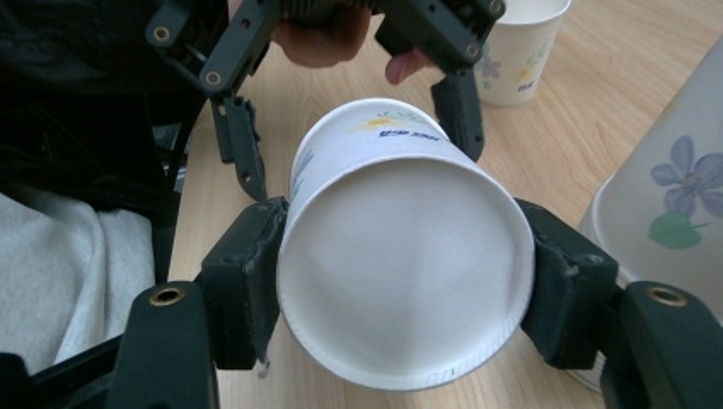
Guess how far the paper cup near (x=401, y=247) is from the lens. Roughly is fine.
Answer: roughly 3 in
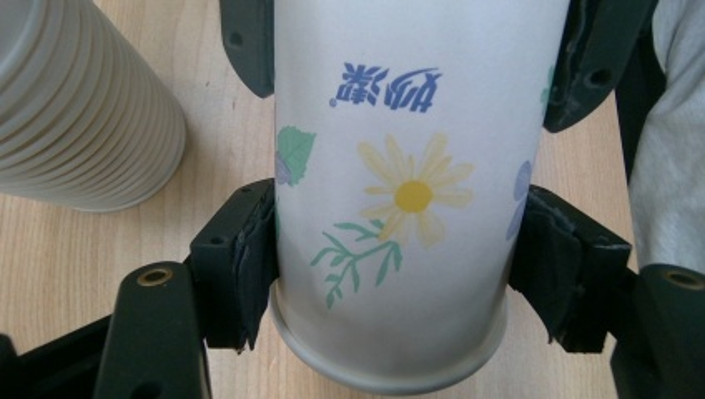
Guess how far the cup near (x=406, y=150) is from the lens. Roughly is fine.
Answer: roughly 2 in
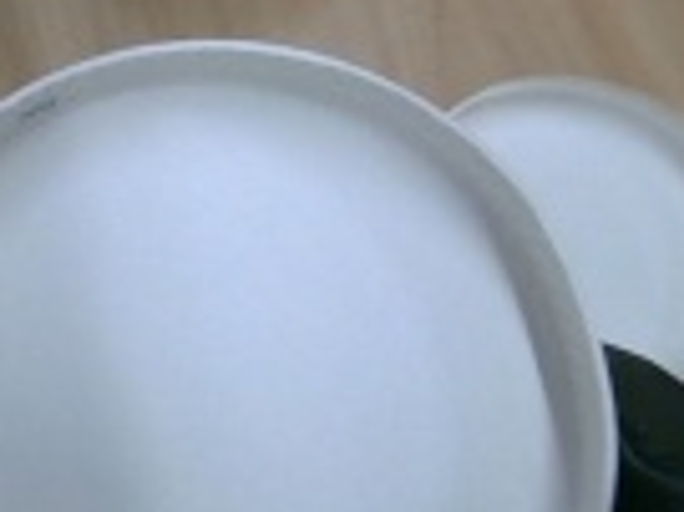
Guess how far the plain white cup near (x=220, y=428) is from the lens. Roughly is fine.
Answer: roughly 3 in
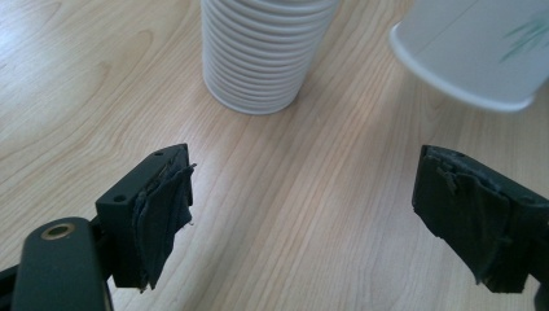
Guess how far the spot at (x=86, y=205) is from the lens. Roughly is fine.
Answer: roughly 6 in
